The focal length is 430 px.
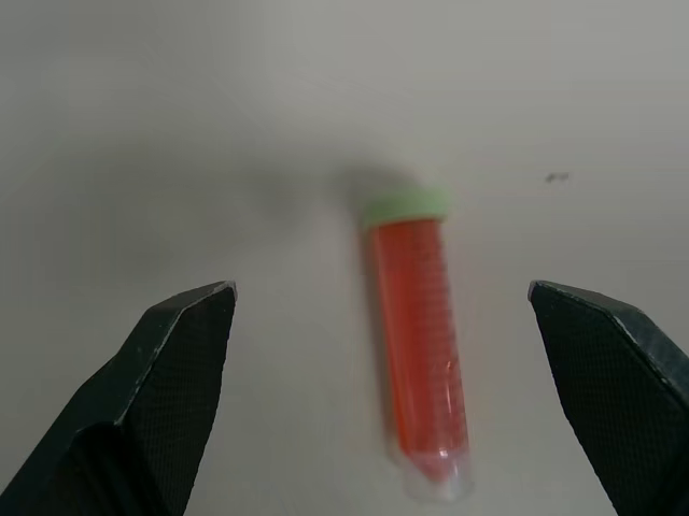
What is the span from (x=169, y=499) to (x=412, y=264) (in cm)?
11.6

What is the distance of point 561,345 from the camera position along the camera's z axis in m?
0.09

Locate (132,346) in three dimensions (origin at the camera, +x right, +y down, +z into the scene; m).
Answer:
(-0.033, 0.013, 0.066)

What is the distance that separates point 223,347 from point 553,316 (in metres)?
0.07

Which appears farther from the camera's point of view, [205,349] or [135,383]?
[205,349]

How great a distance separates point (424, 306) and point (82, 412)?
121 mm

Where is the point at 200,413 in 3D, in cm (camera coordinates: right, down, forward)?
(-2.6, 2.8, 7.7)

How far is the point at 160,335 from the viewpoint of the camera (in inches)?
2.64

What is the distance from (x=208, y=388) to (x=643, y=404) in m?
0.07

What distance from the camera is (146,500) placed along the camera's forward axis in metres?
0.06

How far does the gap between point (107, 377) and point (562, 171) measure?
0.19 metres

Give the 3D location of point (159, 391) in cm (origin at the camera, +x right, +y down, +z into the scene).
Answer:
(-2.8, 2.0, 6.4)

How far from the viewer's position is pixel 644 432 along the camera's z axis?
6.3cm

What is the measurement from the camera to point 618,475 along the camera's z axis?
0.07 metres

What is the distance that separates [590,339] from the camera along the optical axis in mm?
77

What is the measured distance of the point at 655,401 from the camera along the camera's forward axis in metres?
0.06

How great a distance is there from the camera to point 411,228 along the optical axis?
16.2 cm

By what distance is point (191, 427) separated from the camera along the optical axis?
7.3 cm
